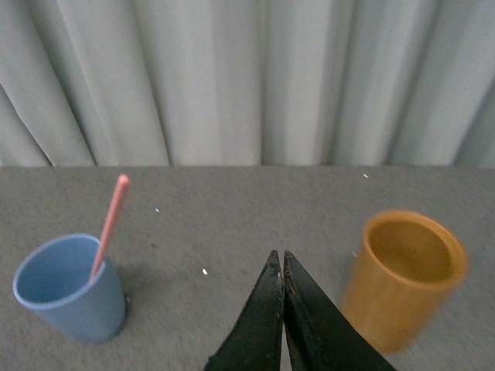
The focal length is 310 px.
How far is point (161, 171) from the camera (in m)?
0.555
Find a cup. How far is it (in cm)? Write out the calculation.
Location: (57, 270)
Endpoints: (31, 253), (124, 315)
Span in pixels = sqrt((124 - 31)^2 + (315 - 253)^2) = 112 px
Physical span: about 11.0 cm
Distance from the camera = focal length * physical span / span in pixels = 310 * 11.0 / 112 = 30.4 cm
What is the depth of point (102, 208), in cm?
48.7
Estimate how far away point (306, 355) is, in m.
0.069
